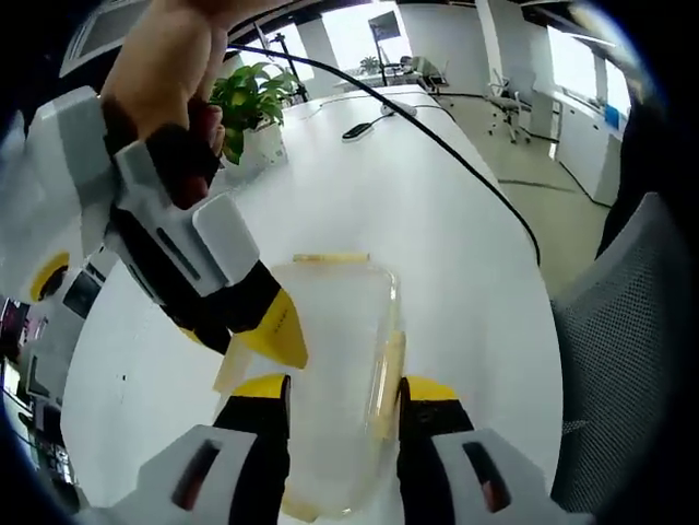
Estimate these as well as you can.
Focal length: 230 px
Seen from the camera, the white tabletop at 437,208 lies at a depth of 290 mm.
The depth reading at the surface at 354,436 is 150 mm.
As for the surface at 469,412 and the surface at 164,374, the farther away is the surface at 164,374.
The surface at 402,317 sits 208 mm from the camera.
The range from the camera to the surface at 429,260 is 240 mm.
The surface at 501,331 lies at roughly 170 mm from the camera.
